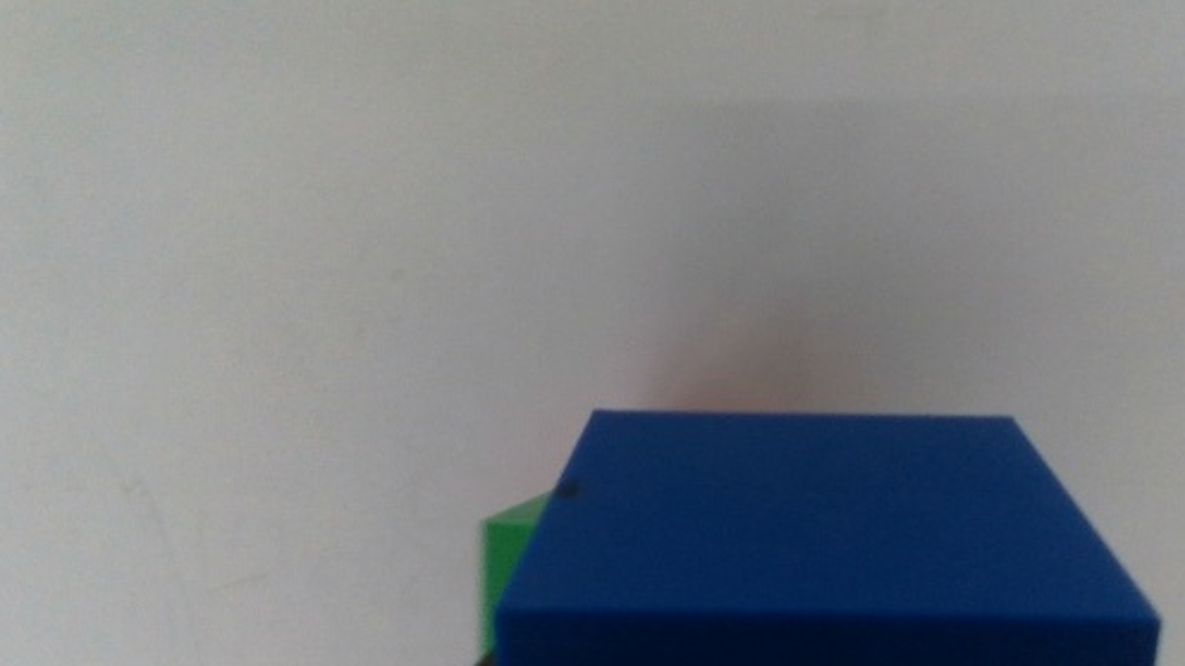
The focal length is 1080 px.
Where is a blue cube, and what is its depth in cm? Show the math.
Pixel: (827, 626)
Edges: (498, 631), (1157, 631)
Span in the image = 1157 - 498 = 659 px
True span ≈ 5.7 cm
Depth = focal length · true span / span in the image = 1080 · 5.7 / 659 = 9.3 cm
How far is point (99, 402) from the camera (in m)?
0.307
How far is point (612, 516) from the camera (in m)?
0.108
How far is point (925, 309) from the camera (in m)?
0.276
